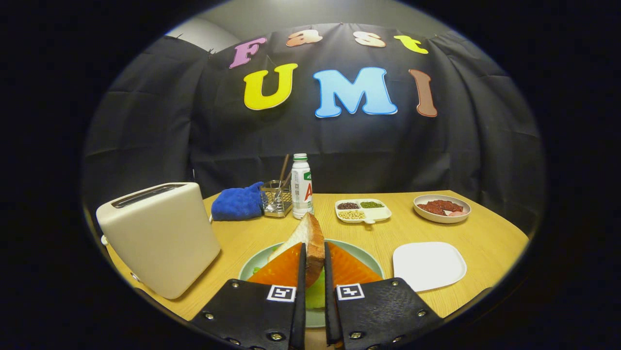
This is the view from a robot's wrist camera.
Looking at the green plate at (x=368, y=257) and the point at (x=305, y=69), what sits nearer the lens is the green plate at (x=368, y=257).
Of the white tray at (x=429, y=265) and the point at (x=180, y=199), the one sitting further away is the white tray at (x=429, y=265).
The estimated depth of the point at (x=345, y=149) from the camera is 64.6 cm.
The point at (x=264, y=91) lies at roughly 67.0 cm from the camera.
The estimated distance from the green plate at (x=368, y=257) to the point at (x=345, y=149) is 51.6 cm.
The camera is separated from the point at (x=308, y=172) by 42.6 cm.
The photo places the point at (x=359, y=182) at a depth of 67.0 cm.
